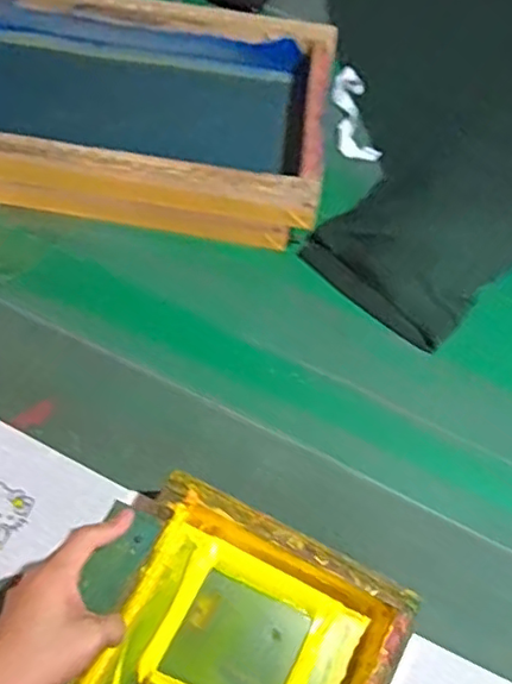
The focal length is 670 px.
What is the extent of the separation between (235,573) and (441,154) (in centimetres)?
56.9

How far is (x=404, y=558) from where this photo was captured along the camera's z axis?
2.007 feet

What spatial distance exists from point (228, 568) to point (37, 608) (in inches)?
7.09

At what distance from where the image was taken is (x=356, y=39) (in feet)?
3.174

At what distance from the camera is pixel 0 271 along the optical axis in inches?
28.55

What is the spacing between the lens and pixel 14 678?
15.44 inches

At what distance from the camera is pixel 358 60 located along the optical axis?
945mm

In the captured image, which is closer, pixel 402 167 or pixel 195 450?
pixel 195 450

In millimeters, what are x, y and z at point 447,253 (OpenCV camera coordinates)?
(204, -87, 753)

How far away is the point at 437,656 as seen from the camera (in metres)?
0.536

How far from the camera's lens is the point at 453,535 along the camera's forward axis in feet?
2.012

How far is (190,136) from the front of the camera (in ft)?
2.853

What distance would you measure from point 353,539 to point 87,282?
37.7 centimetres

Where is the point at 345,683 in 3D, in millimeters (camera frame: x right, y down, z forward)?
(74, 280, 510)

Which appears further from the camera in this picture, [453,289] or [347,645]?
[453,289]

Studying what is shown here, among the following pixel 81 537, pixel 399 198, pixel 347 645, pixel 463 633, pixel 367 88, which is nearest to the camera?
pixel 81 537

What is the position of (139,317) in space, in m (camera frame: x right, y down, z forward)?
(-0.119, -0.021, 0.697)

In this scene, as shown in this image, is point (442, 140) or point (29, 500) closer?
point (29, 500)

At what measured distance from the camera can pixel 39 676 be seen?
0.398 metres

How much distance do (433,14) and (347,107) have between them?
0.225 meters

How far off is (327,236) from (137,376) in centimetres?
27.4

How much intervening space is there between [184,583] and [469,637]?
0.911ft

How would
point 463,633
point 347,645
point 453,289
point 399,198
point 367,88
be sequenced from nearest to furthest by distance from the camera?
point 347,645, point 463,633, point 453,289, point 399,198, point 367,88
